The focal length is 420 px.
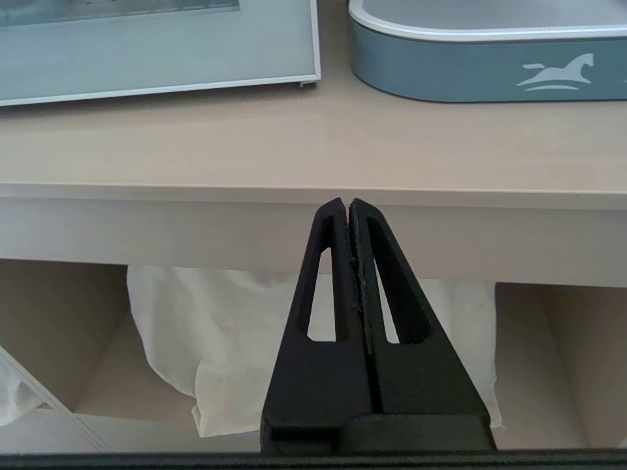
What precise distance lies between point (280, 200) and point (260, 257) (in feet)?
0.243

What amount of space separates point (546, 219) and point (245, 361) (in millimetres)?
468

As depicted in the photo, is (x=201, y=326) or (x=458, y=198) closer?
(x=458, y=198)

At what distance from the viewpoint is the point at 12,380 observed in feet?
2.328

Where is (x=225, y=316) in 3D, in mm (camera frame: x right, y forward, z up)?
(-123, 590, -113)

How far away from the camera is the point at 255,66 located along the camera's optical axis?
1.232ft

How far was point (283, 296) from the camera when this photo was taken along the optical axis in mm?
551

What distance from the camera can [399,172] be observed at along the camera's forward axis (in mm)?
303

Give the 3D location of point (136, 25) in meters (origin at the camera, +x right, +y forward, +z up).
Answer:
(-0.147, 0.353, 0.174)

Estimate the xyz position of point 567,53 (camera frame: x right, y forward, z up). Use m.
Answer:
(0.198, 0.329, 0.141)

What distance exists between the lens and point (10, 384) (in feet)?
2.329

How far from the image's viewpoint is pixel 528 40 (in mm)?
325

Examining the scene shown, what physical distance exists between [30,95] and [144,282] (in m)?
0.265

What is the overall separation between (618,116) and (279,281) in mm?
382

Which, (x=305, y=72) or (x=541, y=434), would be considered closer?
(x=305, y=72)

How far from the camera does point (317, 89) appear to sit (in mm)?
402

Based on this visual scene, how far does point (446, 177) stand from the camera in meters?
0.294

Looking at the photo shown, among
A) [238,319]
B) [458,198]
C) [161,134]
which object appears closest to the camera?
[458,198]

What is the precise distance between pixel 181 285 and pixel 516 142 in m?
0.435

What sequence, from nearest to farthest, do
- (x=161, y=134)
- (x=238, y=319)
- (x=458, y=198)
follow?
(x=458, y=198), (x=161, y=134), (x=238, y=319)

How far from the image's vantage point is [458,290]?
0.516m

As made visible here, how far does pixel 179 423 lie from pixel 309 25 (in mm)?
614

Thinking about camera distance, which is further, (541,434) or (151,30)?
(541,434)
